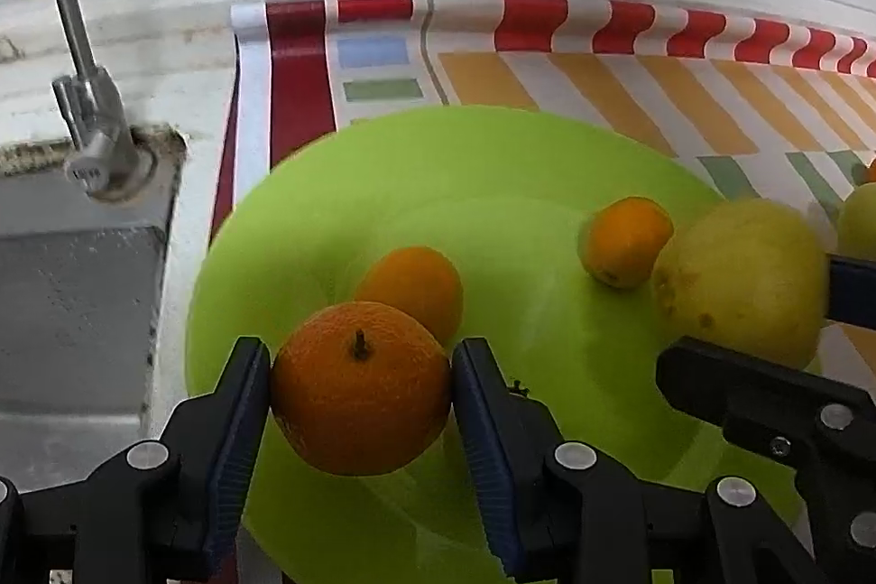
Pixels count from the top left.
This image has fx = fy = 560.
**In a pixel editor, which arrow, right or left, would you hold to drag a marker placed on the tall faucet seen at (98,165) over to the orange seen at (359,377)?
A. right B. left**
A

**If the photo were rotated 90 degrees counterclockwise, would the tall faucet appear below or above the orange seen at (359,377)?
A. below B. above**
A

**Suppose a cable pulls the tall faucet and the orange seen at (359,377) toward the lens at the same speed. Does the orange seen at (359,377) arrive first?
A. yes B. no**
A

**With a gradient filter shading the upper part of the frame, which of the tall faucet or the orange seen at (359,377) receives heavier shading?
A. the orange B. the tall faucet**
B

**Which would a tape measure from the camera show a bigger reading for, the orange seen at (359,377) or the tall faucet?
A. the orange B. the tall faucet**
B

